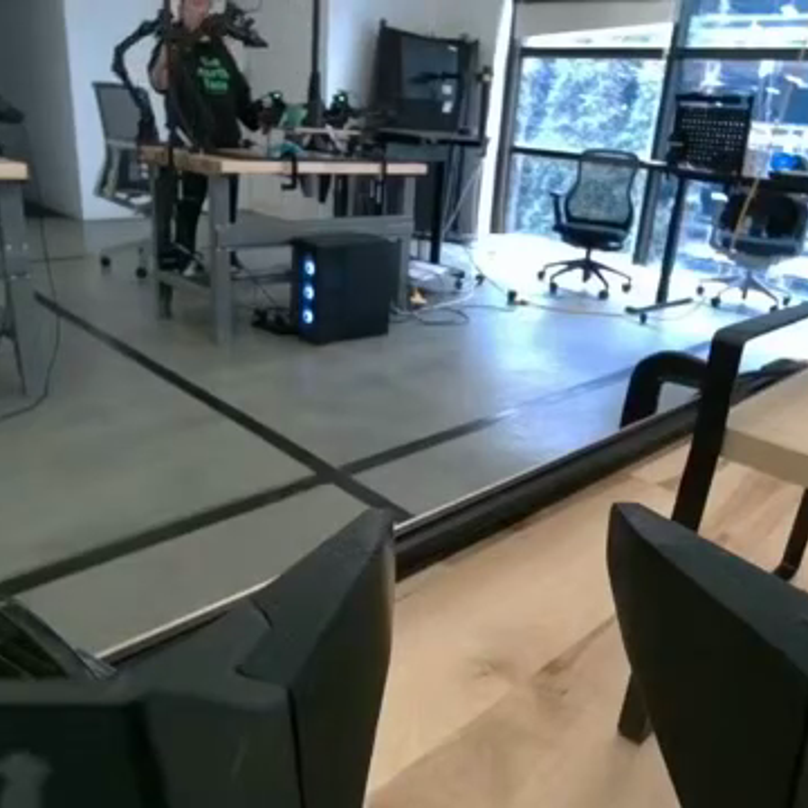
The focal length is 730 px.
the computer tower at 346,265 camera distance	3.36 metres
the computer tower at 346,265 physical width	0.50 metres
